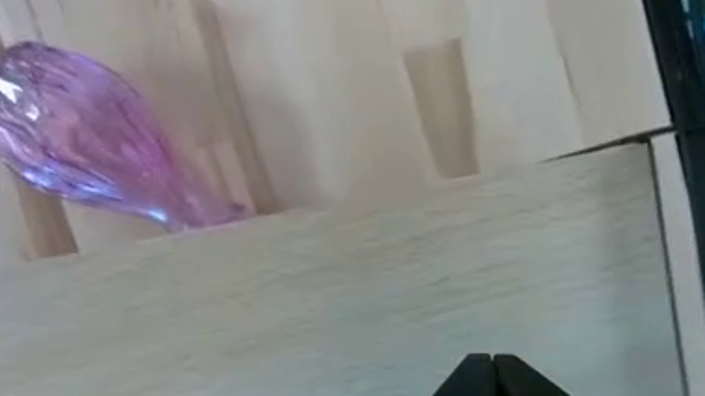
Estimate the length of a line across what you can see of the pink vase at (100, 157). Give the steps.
Actual size ~ 5.1 cm
Edge pixels: (63, 195), (148, 110)
Size in the image = sqrt((148 - 63)**2 + (195 - 110)**2) = 120 px
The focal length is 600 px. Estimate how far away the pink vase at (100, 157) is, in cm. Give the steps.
Depth = focal length * actual size / size in the image = 600 * 5.1 / 120 = 25.5 cm
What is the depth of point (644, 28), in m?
0.325
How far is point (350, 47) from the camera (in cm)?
30.5
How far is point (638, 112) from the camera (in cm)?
33.0
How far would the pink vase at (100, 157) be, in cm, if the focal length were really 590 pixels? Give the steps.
Depth = focal length * actual size / size in the image = 590 * 5.1 / 120 = 25.1 cm
